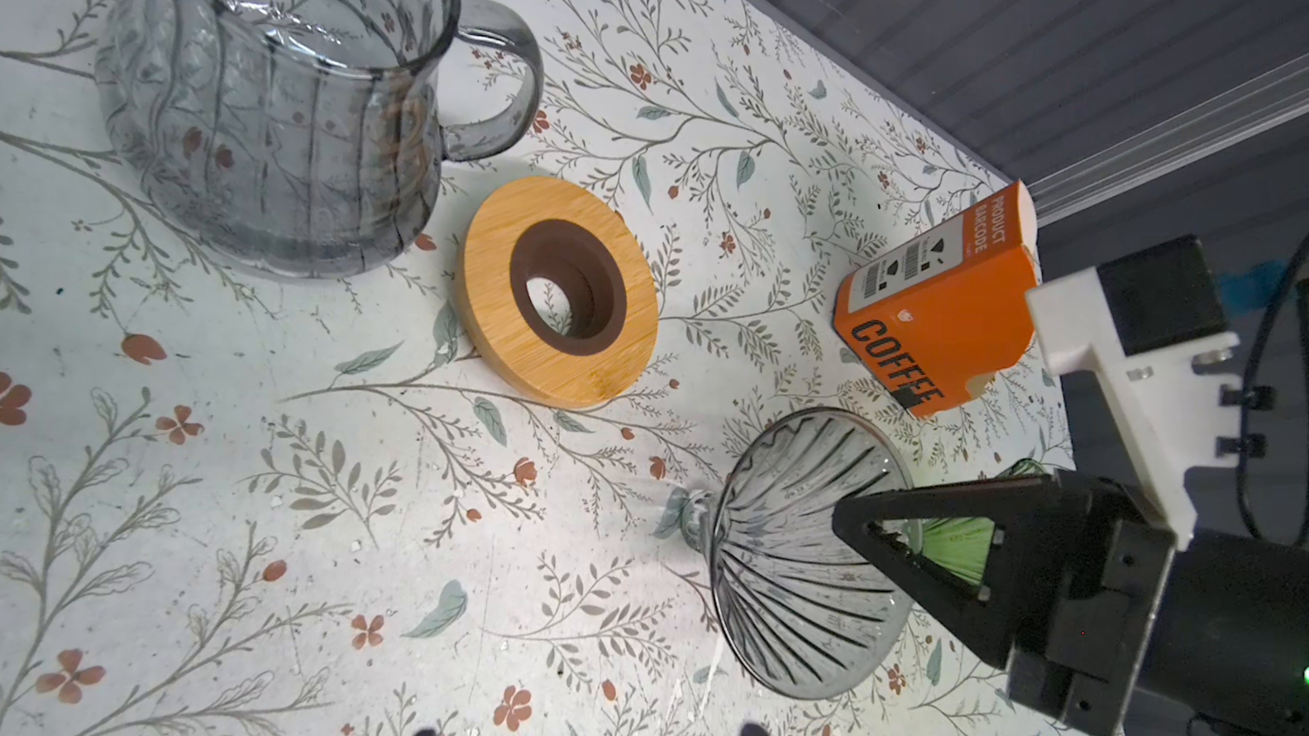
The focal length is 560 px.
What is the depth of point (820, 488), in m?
0.27
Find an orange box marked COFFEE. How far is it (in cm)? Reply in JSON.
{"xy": [934, 322], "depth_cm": 36.4}
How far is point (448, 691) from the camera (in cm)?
22.1
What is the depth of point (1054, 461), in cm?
56.6
